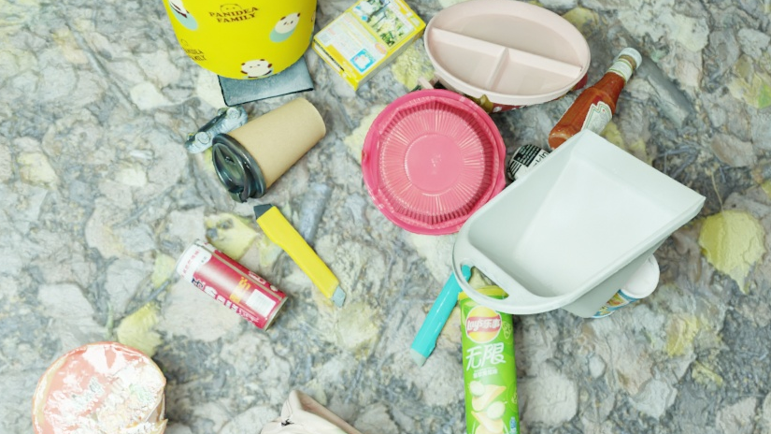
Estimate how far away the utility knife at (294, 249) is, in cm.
109.9
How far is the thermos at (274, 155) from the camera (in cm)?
108.7
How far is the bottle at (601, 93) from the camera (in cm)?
123.6
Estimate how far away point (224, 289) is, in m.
1.024
